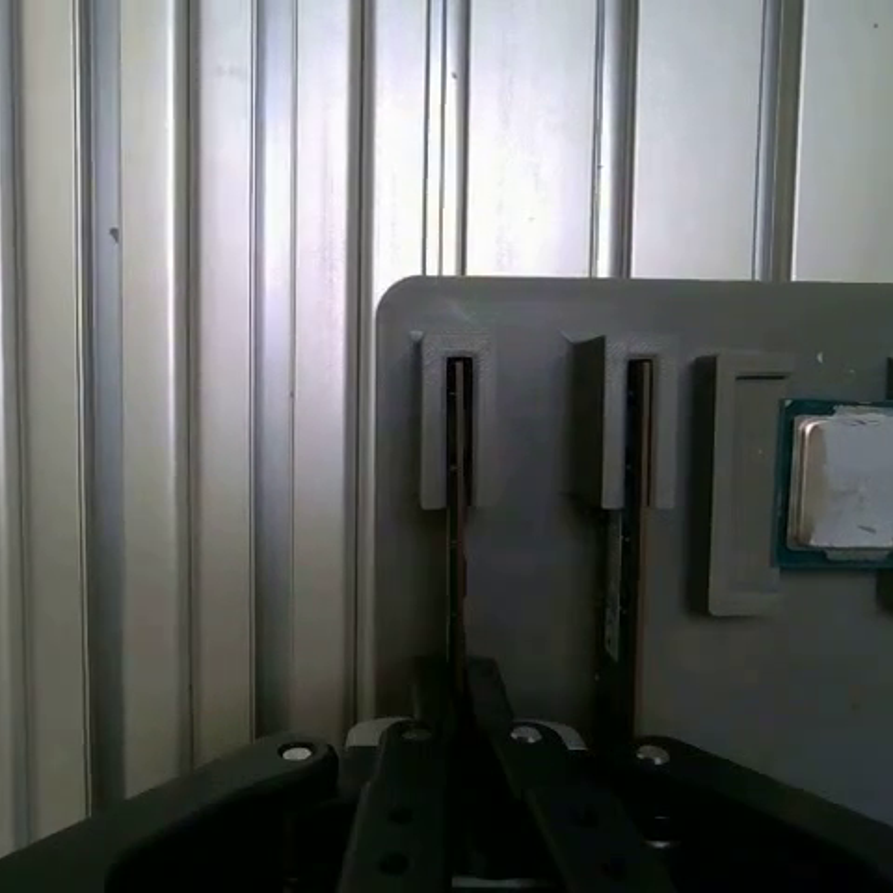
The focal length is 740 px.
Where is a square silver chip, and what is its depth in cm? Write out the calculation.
Pixel: (862, 464)
Edges: (858, 551), (867, 408)
Span in the image = √((867 − 858)² + (551 − 408)²) = 143 px
Actual span ≈ 3.1 cm
Distance from the camera = focal length × actual span / span in the image = 740 × 3.1 / 143 = 16.0 cm
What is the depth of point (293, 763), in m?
0.103
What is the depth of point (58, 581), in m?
0.171
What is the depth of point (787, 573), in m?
0.170
